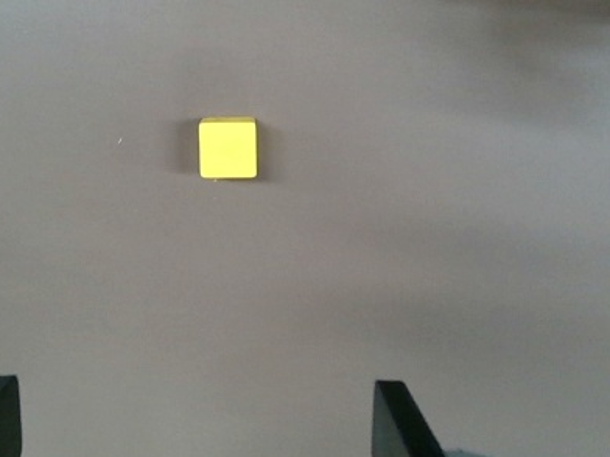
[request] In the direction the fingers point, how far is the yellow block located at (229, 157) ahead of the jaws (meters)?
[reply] I'd say 0.369 meters.
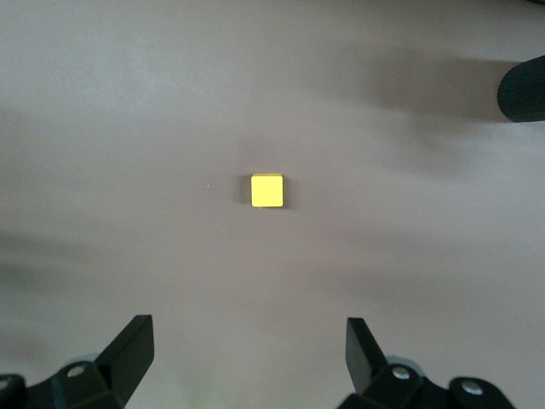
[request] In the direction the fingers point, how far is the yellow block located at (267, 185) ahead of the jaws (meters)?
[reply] I'd say 0.369 meters.
